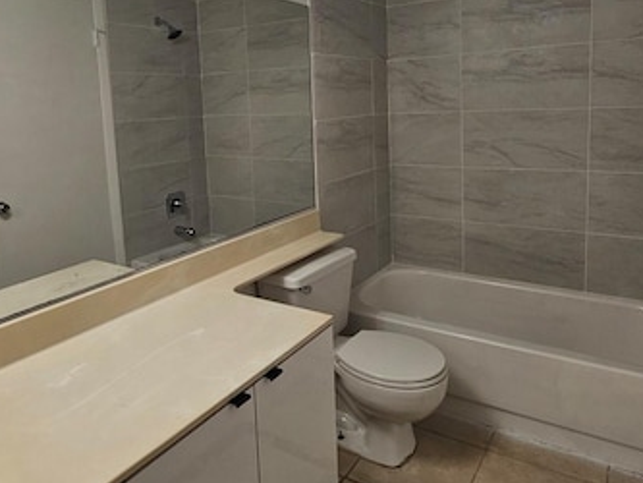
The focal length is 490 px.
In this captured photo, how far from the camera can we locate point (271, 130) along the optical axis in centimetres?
211

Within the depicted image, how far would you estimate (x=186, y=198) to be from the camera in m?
1.79

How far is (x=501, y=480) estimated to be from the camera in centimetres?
203

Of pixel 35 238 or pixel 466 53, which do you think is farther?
pixel 466 53

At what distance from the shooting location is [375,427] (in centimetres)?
211

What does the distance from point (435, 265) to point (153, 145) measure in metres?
1.83

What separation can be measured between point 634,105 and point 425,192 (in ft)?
3.53

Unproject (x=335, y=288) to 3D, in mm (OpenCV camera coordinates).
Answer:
(49, 173, 2077)

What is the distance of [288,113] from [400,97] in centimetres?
87

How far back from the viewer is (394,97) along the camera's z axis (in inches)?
107

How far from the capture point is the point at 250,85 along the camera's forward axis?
2.00 meters

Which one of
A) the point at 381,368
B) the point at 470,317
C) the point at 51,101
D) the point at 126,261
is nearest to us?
the point at 51,101

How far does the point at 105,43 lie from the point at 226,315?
91 cm

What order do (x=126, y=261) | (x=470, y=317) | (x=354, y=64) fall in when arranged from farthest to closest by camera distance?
(x=470, y=317) → (x=354, y=64) → (x=126, y=261)

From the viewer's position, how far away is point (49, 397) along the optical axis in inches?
42.4

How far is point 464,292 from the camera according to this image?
2.81 metres

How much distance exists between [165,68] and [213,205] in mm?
549

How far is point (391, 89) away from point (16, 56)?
6.52 feet

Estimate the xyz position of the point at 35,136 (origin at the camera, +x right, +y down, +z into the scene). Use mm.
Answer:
(-800, -299, 1297)

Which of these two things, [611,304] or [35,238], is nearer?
[35,238]

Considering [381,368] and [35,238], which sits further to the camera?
[381,368]

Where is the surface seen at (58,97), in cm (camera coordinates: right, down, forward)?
(-76, -42, 133)

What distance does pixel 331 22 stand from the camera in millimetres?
2199
